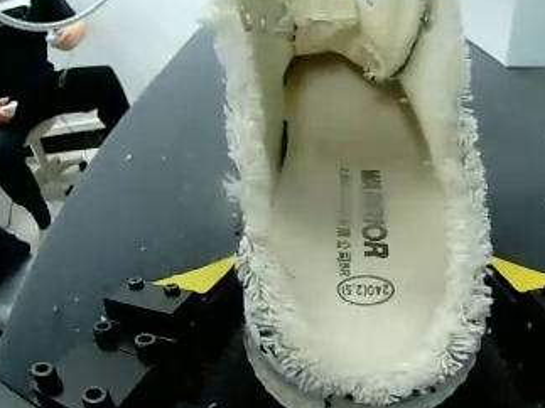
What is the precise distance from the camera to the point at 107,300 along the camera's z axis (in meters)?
0.090

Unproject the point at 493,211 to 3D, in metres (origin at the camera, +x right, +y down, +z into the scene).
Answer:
(0.104, 0.007, 0.147)

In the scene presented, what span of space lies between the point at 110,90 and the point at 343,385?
1.414 meters

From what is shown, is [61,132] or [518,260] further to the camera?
[61,132]

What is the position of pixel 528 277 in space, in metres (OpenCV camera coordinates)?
(0.067, 0.024, 0.078)

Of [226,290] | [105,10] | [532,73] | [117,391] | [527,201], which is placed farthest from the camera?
[105,10]

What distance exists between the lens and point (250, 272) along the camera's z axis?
98mm

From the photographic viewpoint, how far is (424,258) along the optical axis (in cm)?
11.3

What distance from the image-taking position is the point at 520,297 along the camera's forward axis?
7.0 cm

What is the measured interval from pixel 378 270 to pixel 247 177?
5.2cm

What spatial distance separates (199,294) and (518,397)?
104mm

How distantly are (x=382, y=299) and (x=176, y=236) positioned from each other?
102 millimetres

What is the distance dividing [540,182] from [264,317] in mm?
166

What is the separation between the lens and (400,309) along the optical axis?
98 millimetres

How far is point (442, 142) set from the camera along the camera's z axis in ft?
0.324

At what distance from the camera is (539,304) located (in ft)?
0.197

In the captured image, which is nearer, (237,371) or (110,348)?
(110,348)

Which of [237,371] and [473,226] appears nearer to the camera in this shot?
[473,226]

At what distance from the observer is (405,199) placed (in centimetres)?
13.2

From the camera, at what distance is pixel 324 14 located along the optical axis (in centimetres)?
14.8

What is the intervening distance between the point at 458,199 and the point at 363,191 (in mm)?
49

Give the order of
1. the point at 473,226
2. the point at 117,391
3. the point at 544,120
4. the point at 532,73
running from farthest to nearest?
the point at 532,73 > the point at 544,120 > the point at 473,226 > the point at 117,391

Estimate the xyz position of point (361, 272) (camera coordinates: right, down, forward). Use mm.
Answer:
(28, 23, 114)
